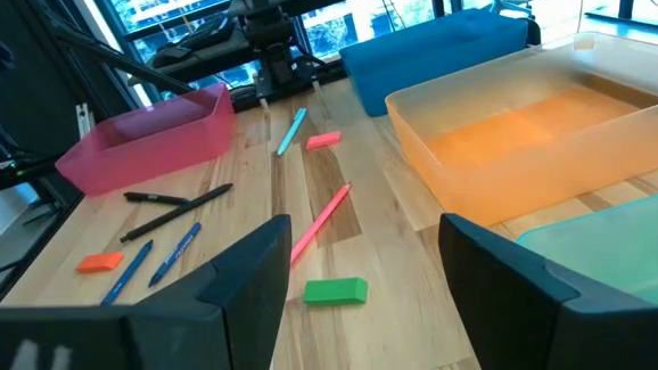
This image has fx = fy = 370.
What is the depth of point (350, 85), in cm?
69.4
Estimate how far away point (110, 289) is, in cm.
37.1
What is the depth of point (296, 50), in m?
0.782
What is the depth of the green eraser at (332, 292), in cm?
29.5
